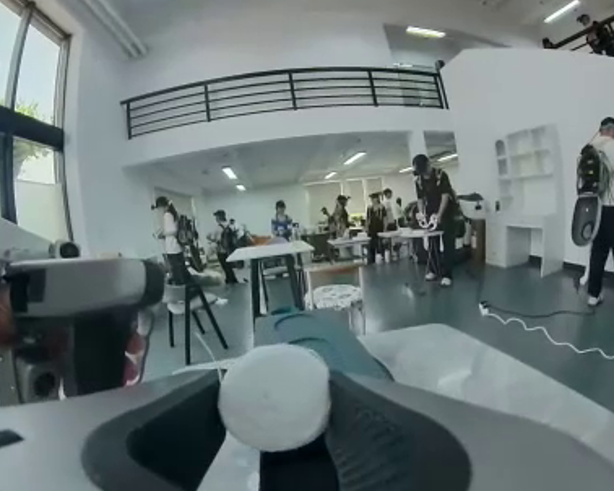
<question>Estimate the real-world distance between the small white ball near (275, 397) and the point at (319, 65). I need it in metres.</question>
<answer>5.01</answer>
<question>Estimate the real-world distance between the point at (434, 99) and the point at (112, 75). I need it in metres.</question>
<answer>5.93</answer>
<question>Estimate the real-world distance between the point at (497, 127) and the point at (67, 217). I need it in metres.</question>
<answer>6.21</answer>
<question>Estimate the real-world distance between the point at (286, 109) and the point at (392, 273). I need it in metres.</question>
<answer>3.10</answer>
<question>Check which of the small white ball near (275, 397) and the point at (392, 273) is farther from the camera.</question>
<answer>point at (392, 273)</answer>
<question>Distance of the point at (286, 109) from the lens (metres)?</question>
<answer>3.80</answer>
